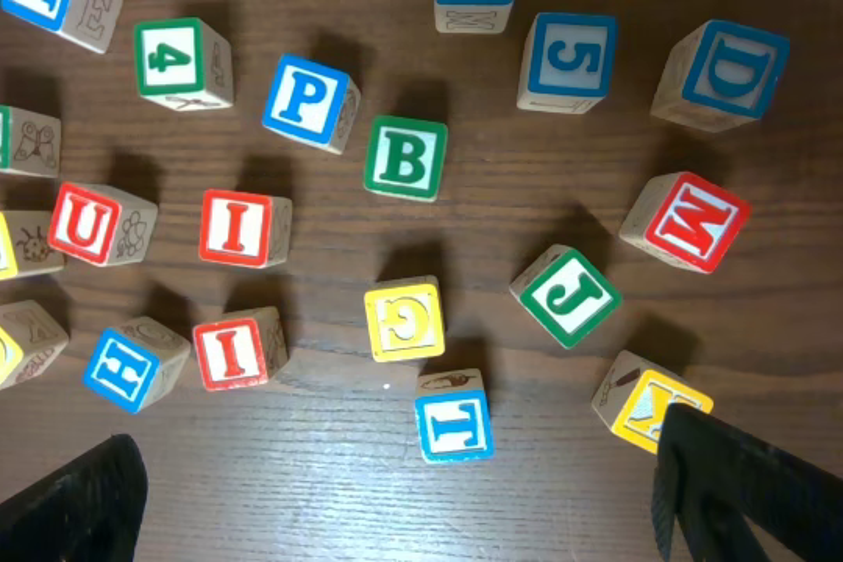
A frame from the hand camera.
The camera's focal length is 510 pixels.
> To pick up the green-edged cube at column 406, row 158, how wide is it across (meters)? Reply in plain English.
The width of the green-edged cube at column 406, row 158 is 0.029 m.
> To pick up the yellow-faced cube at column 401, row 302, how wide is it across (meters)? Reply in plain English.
The width of the yellow-faced cube at column 401, row 302 is 0.030 m.
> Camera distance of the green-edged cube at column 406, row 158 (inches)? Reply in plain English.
The estimated depth of the green-edged cube at column 406, row 158 from the camera is 7.9 in.
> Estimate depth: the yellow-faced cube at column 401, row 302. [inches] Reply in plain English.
The yellow-faced cube at column 401, row 302 sits 8.2 in from the camera.
